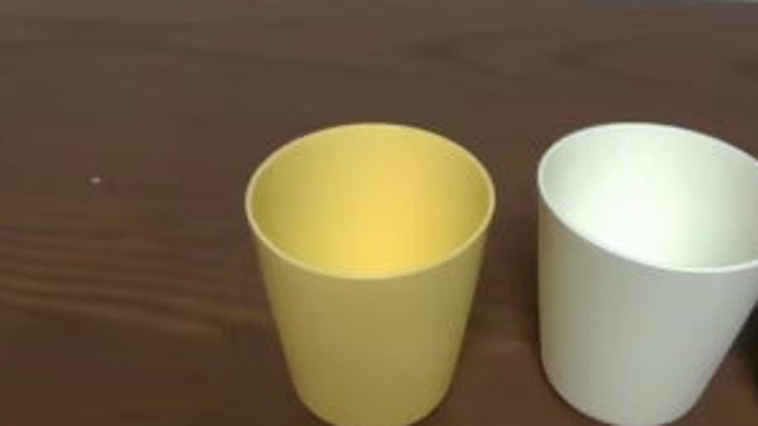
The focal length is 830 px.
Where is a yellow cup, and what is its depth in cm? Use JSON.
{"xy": [371, 192], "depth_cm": 29.3}
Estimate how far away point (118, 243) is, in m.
0.364
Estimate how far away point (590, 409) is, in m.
0.282
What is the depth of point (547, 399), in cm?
29.4
